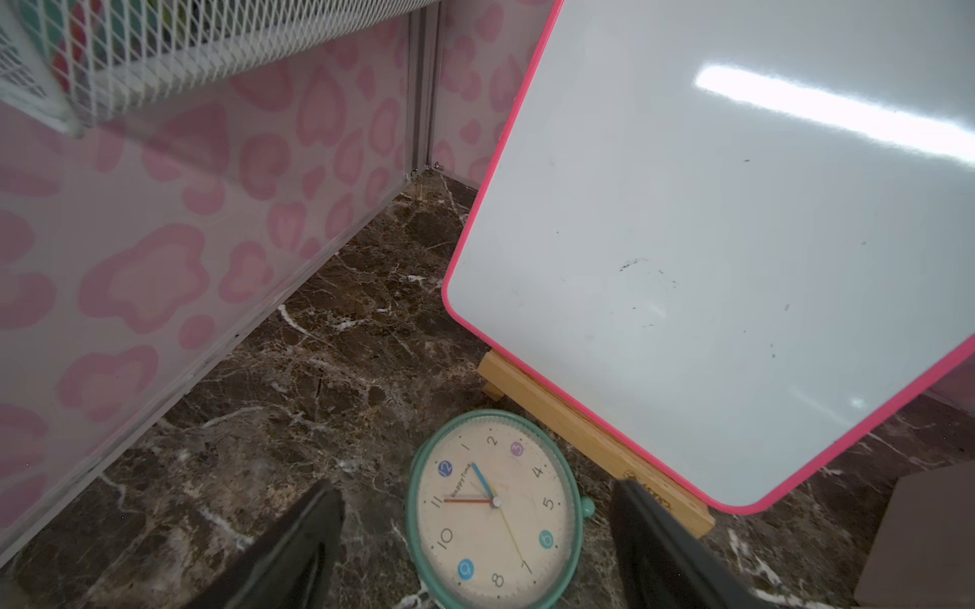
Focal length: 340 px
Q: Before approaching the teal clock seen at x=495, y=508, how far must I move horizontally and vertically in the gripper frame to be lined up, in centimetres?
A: Move the gripper 1.3 centimetres right and 13.8 centimetres down.
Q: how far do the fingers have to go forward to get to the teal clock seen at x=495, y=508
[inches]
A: Around 3.5 inches forward.
